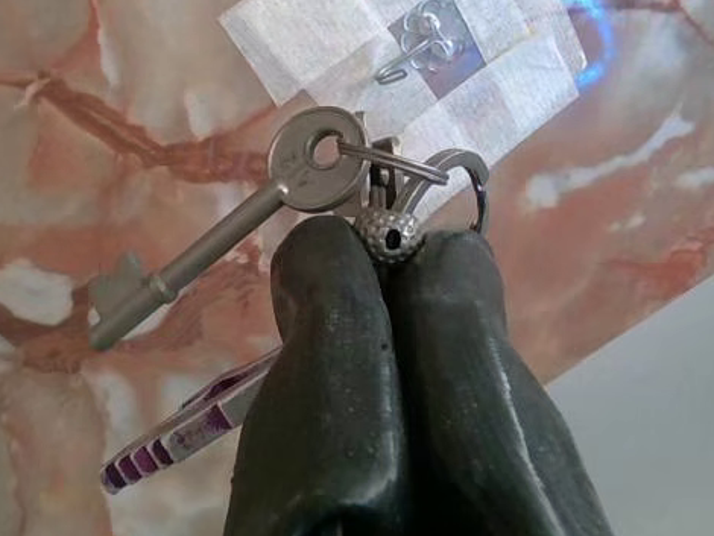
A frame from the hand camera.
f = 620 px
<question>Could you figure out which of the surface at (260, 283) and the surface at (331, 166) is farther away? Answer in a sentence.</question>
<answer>I'd go with the surface at (260, 283).</answer>
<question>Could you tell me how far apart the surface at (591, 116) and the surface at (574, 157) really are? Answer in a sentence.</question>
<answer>It comes to 17 millimetres.</answer>
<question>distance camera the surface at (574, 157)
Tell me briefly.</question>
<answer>About 251 millimetres.</answer>
